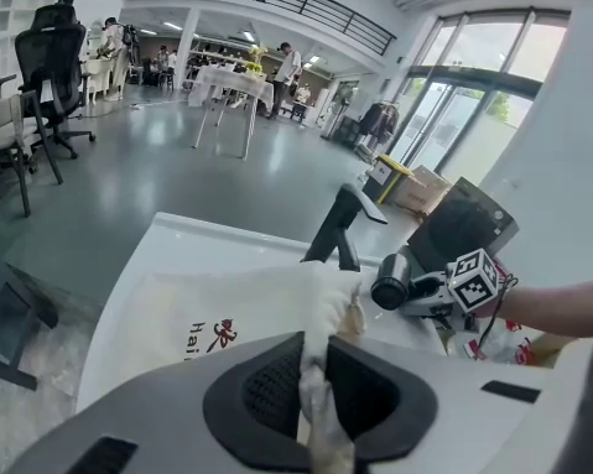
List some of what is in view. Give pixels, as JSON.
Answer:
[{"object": "dryer", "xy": [396, 287]}]

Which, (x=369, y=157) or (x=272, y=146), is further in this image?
(x=369, y=157)

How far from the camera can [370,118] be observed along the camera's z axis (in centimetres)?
352.8

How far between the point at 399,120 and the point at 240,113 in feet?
11.70

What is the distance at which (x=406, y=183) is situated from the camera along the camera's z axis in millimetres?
2097

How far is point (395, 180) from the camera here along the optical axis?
6.519 ft

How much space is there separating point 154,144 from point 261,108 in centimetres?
284.3

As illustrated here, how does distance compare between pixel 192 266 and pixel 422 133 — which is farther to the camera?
pixel 422 133

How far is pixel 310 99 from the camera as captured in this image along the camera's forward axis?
6.07m

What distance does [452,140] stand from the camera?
2222 mm

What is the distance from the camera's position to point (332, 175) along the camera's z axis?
2.34 metres

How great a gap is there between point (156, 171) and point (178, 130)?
103.6 centimetres

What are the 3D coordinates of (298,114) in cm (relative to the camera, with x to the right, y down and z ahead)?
(3.1, -429.9, 590.5)

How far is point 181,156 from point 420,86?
15.098ft

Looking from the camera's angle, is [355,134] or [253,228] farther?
[355,134]

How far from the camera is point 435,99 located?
8.291 feet

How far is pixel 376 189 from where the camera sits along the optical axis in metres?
2.08

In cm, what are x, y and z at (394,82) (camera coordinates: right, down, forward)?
(221.3, -368.1, 331.5)
